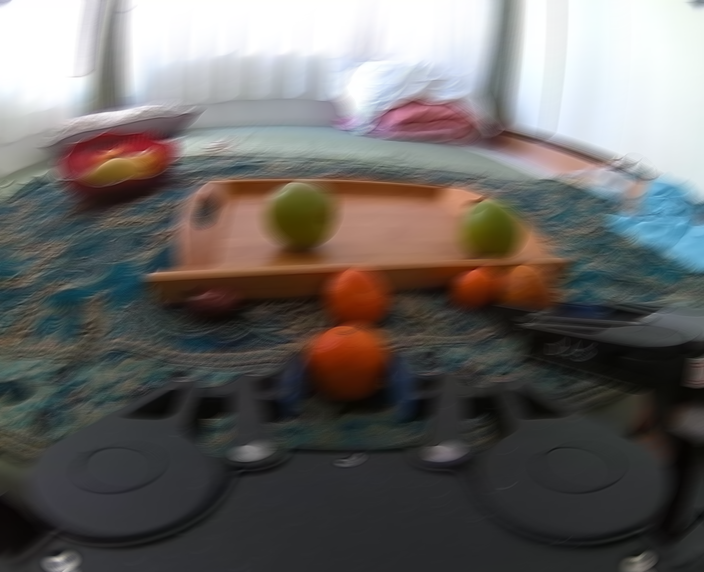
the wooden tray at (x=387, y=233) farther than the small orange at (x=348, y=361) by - 192 mm
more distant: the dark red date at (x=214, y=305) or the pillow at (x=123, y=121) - the pillow
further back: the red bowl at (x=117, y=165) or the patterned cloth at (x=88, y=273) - the red bowl
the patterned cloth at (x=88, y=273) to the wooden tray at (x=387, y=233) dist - 296 mm
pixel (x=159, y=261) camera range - 244 mm
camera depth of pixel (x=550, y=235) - 410 mm
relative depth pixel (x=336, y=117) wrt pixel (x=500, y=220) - 1384 mm
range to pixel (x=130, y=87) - 1261 mm
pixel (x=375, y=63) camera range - 1382 mm
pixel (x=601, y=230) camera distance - 450 mm
